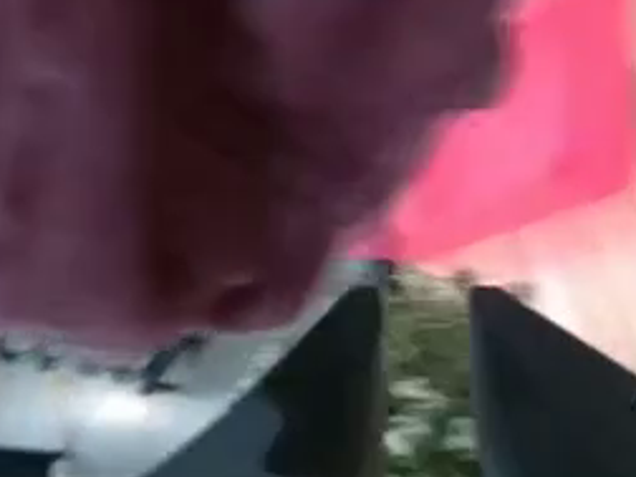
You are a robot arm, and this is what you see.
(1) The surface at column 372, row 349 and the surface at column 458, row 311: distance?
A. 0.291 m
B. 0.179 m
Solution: A
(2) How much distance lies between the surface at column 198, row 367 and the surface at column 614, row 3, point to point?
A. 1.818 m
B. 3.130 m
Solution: B
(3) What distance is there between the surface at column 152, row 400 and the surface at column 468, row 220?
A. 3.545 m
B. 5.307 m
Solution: A
